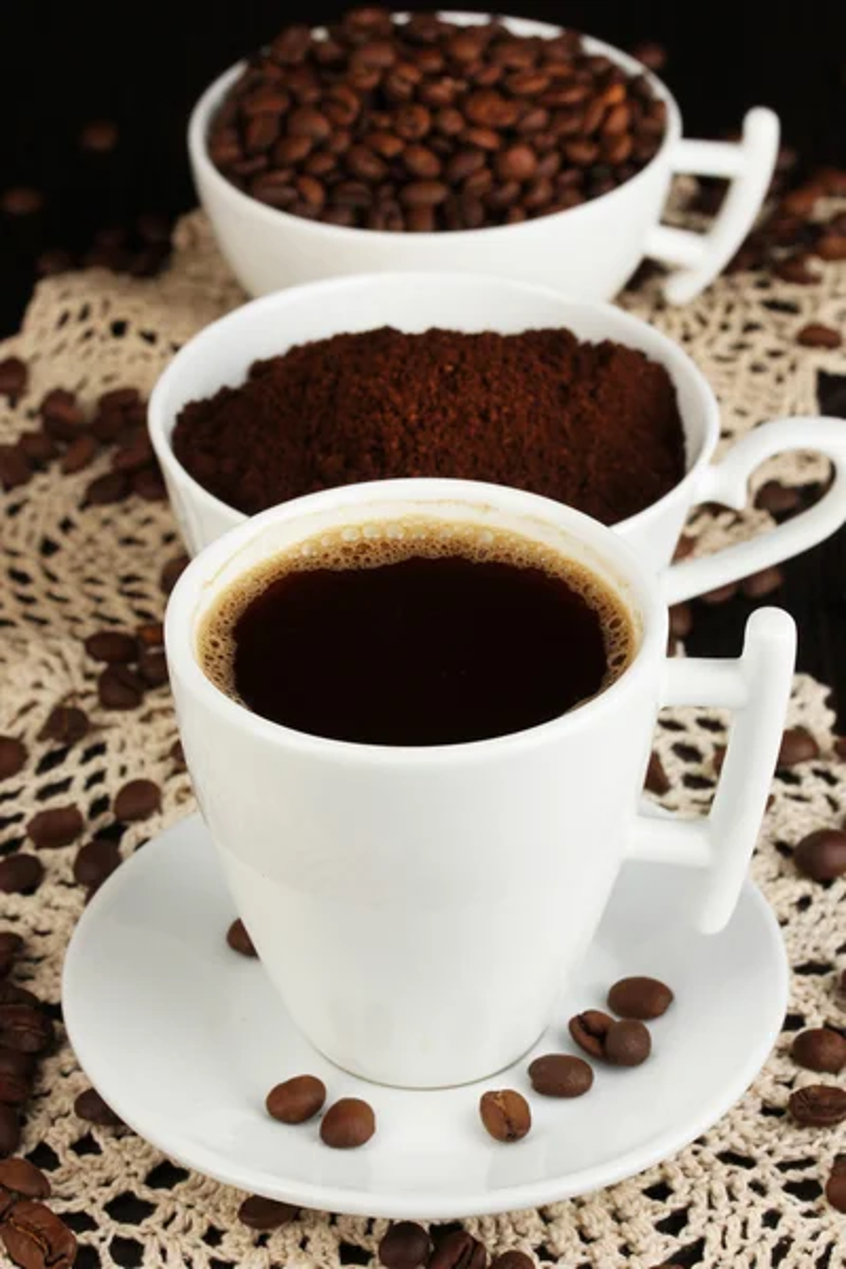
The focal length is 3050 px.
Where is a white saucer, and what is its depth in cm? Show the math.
Position in the image: (426, 1147)
Edge pixels: (70, 1033), (756, 1064)
Apparent span = sqrt((756 - 70)**2 + (1064 - 1033)**2) = 687 px
Actual span ~ 13.3 cm
Distance = focal length * actual span / apparent span = 3050 * 13.3 / 687 = 59.0 cm
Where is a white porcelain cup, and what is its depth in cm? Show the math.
Position in the image: (457, 828)
Edge pixels: (242, 916), (792, 637)
Apparent span = sqrt((792 - 242)**2 + (916 - 637)**2) = 617 px
Actual span ~ 11.5 cm
Distance = focal length * actual span / apparent span = 3050 * 11.5 / 617 = 56.8 cm
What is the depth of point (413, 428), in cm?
71.4
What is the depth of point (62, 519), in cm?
81.5
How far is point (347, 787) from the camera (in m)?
0.542
